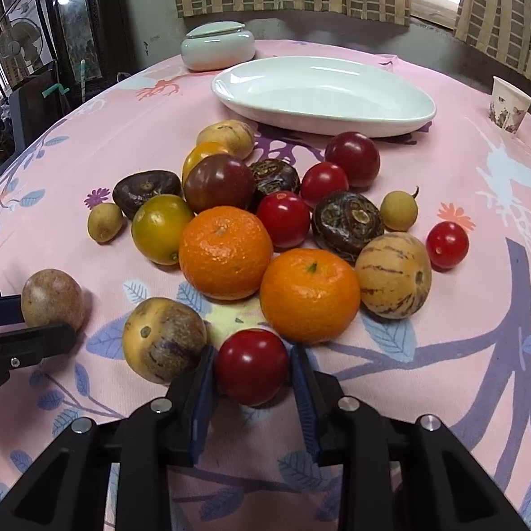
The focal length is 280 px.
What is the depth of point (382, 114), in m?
0.240
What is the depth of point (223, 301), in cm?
14.4
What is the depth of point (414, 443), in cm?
6.1
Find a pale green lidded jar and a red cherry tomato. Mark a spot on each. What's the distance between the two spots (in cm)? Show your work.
Pale green lidded jar: at (218, 46), depth ≈ 33.7 cm
Red cherry tomato: at (252, 365), depth ≈ 10.0 cm
Offset in the image plane ≈ 43.6 cm
Depth offset = 33.7 - 10.0 = 23.7 cm
Total distance = √(offset in the image plane² + depth offset²) = √(43.6² + 23.7²) = 49.6 cm
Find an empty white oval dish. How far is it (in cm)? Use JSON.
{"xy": [326, 95], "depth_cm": 27.0}
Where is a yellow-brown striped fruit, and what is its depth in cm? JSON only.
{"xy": [164, 338], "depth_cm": 10.7}
